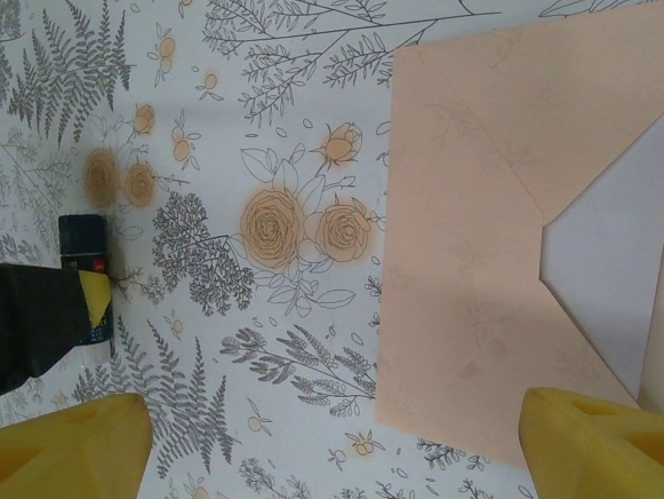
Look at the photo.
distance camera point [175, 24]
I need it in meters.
I'd estimate 0.251 metres.
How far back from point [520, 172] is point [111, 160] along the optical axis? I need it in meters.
Estimated 0.126 metres.
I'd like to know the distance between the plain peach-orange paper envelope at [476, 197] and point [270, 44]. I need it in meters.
That's roughly 0.127 metres.
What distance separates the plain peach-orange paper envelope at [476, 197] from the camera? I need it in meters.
I'd estimate 0.170 metres.
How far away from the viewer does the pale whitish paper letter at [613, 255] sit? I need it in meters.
The pale whitish paper letter at [613, 255] sits about 0.149 metres away.
